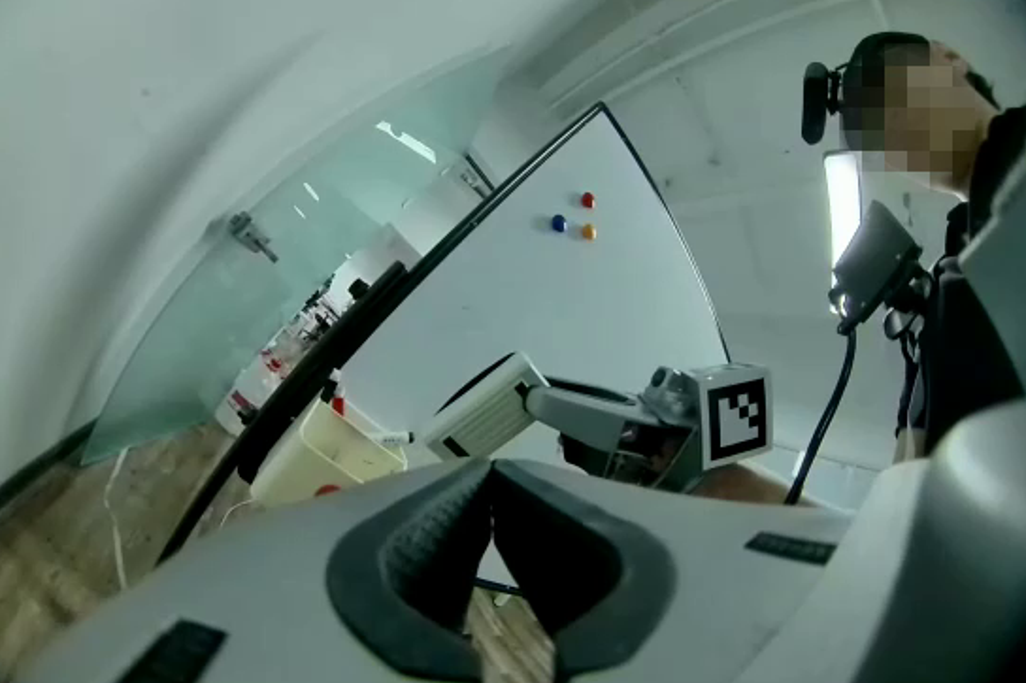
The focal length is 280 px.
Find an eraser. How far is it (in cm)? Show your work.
Pixel: (485, 408)
Edges: (436, 456), (538, 372)
Size in the image = √((538 - 436)² + (456 - 372)²) = 132 px
True size ≈ 10.7 cm
Distance = focal length · true size / size in the image = 280 · 10.7 / 132 = 22.7 cm
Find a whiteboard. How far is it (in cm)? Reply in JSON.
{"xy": [530, 299], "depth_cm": 42.4}
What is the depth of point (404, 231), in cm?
250.3
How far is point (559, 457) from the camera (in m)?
0.44
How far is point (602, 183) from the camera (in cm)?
50.3
